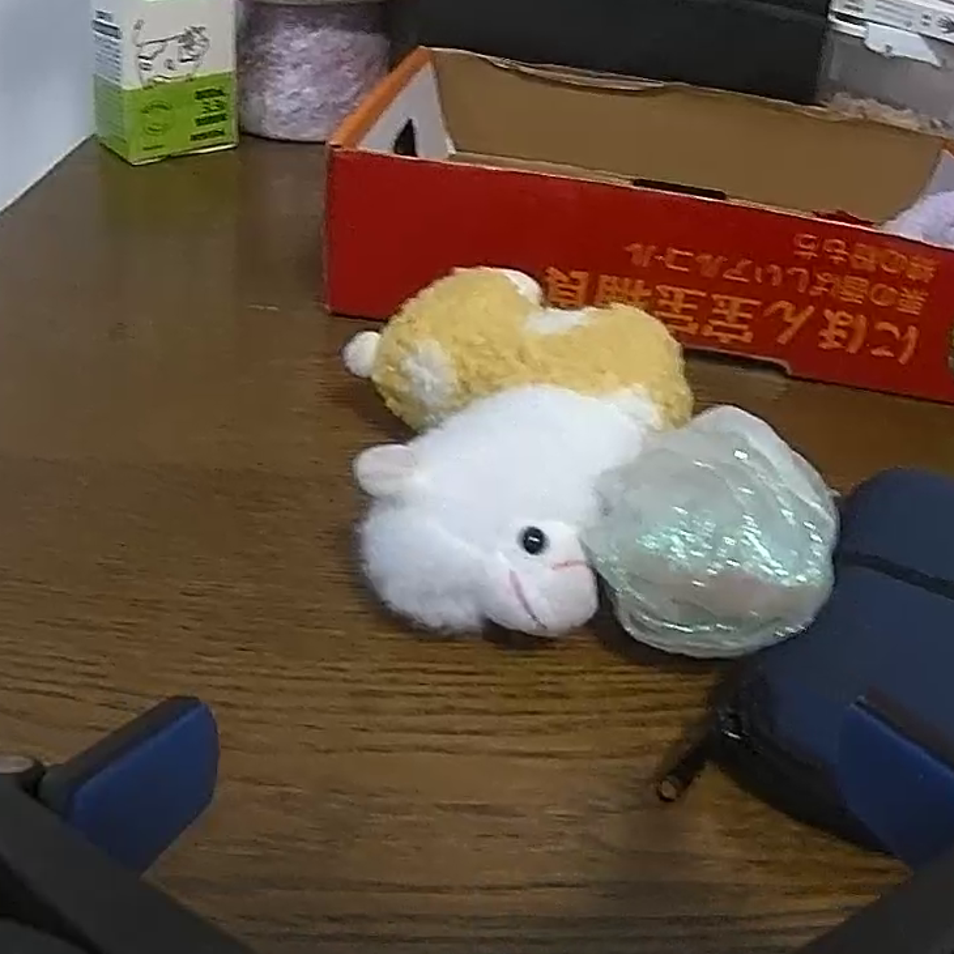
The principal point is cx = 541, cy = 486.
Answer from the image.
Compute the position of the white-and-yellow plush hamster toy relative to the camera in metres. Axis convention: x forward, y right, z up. [0.256, -0.002, 0.017]
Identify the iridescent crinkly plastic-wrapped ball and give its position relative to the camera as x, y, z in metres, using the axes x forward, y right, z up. [0.211, 0.040, -0.015]
